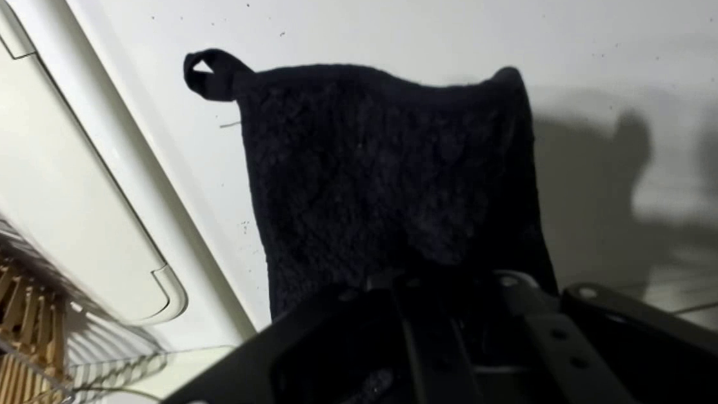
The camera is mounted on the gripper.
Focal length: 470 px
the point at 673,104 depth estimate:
33 cm
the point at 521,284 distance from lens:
13 cm
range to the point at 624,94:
33 cm
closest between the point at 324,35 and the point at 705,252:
the point at 324,35
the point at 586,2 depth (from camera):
30 cm
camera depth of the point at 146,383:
51 cm
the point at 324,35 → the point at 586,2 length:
17 cm
